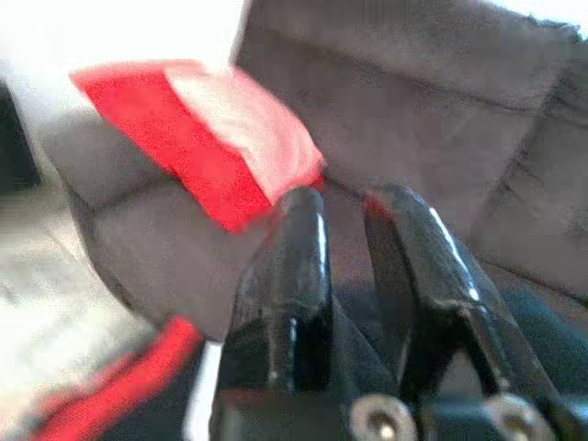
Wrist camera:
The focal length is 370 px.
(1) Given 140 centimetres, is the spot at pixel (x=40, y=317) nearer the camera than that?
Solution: yes
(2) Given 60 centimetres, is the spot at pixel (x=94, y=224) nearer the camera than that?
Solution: no
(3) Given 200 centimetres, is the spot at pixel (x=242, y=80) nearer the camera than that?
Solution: yes
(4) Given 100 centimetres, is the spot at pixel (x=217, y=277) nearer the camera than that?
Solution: yes
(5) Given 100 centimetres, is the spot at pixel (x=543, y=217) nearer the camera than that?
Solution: yes
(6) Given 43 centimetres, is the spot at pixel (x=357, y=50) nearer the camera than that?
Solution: no
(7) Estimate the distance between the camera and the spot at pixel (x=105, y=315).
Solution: approximately 103.2 centimetres
